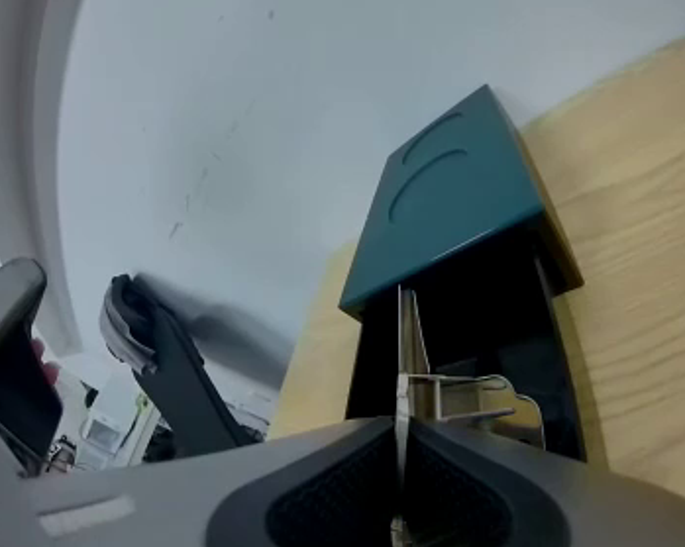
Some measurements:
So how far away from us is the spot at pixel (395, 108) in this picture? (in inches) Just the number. 12.8
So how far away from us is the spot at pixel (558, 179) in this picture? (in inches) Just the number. 8.0
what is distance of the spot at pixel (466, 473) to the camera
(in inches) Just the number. 2.6
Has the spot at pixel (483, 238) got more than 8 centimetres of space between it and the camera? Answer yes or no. yes
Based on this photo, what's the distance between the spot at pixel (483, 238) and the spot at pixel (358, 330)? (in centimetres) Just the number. 19.9
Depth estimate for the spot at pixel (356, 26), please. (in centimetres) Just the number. 27.1
